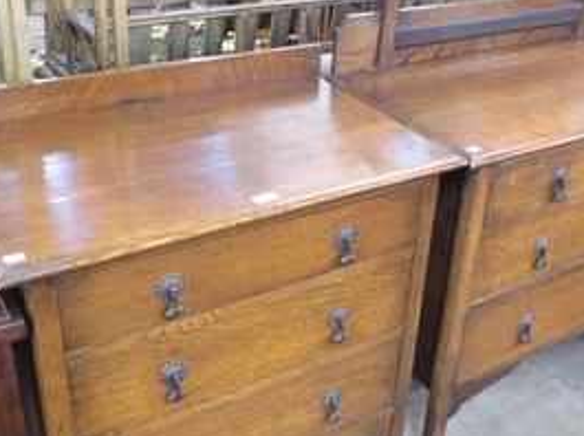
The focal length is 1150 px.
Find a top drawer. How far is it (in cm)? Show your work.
Position in the image: (230, 265)
Opposite edges: (62, 318), (419, 208)
Span in the image = √((419 − 62)² + (318 − 208)²) = 374 px
Actual span ≈ 59.3 cm
Depth = focal length × actual span ÷ span in the image = 1150 × 59.3 ÷ 374 = 182.3 cm
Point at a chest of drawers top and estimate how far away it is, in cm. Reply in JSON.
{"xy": [153, 157], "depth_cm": 187.1}
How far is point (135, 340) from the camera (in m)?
1.782
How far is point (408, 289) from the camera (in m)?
2.115
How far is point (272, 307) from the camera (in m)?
1.916
